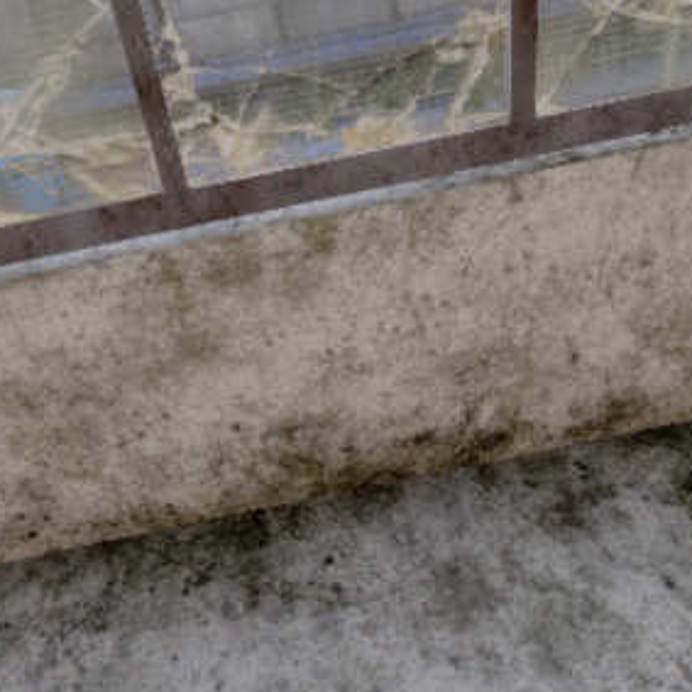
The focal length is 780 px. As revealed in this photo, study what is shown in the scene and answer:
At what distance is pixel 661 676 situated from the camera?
1571mm

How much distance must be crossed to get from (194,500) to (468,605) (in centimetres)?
75

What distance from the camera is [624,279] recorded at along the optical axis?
1.88 meters

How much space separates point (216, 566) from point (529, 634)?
0.77m

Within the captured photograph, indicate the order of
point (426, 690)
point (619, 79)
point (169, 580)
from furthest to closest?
point (619, 79) → point (169, 580) → point (426, 690)

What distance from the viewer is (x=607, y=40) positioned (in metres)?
18.9

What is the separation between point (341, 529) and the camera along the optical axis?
1.99m

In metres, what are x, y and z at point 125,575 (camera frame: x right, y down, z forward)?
(-0.57, 0.59, 1.93)

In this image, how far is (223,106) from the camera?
1970cm

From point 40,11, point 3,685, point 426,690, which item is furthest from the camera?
point 40,11

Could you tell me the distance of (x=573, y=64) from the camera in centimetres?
1865

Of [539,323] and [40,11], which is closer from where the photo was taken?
[539,323]

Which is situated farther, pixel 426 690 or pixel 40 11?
pixel 40 11

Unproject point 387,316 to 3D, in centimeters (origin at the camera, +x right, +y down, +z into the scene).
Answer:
(9, -6, 181)

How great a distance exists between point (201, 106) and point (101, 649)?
19951 mm

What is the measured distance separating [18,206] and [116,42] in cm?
897

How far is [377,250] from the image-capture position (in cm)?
171

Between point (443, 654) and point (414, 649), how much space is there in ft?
0.21

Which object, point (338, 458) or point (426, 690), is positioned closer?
point (426, 690)

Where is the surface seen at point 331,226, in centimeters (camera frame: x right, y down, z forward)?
(-4, -24, 166)

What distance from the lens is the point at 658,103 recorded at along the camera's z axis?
1.69m

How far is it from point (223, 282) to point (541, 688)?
1.07 metres

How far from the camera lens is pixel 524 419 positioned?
206 cm
